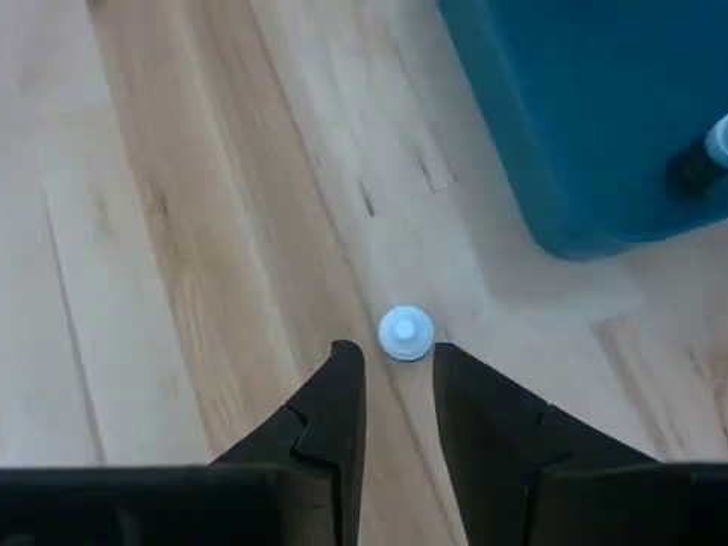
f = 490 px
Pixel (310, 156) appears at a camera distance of 211 mm.
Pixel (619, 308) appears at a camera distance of 184 mm.
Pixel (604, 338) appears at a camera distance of 183 mm.
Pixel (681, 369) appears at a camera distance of 177 mm.
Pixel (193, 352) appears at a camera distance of 200 mm.
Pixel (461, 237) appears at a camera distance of 196 mm.
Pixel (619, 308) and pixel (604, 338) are 13 mm apart.
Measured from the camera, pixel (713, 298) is 181 mm away.
